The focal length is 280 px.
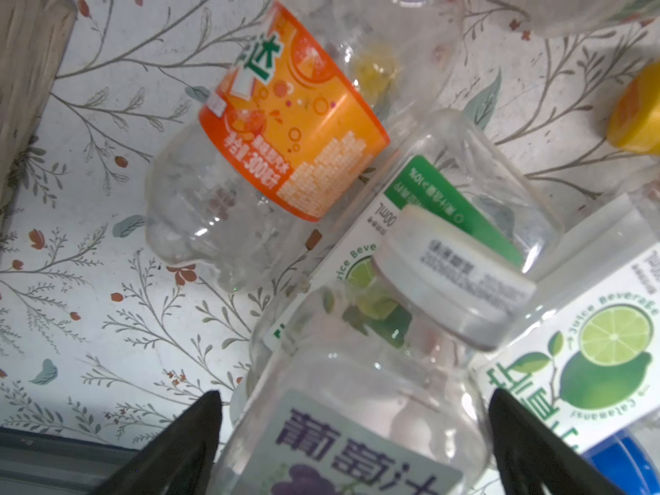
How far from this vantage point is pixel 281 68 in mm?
81

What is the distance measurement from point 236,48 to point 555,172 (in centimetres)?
16.2

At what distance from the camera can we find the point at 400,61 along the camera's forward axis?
0.125 meters

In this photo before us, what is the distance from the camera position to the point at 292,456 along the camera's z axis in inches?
2.93

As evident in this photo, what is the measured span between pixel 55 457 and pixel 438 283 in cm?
31.1

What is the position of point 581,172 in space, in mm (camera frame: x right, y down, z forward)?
(115, -32, 117)

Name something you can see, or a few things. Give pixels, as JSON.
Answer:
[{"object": "clear purple-label bottle", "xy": [352, 441]}]

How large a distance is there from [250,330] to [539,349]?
14.5 cm

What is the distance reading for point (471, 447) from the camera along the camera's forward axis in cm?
6.9

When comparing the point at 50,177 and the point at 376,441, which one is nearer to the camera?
the point at 376,441

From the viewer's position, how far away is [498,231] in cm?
9.2

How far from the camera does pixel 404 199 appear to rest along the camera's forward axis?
0.098m

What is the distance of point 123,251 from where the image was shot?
0.585ft

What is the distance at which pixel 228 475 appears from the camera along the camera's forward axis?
79mm

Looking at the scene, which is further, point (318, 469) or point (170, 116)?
point (170, 116)

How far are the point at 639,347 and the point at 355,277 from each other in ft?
0.338

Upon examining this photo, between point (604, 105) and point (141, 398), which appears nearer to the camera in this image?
point (604, 105)

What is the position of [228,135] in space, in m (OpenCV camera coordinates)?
(-0.031, -0.032, 0.089)
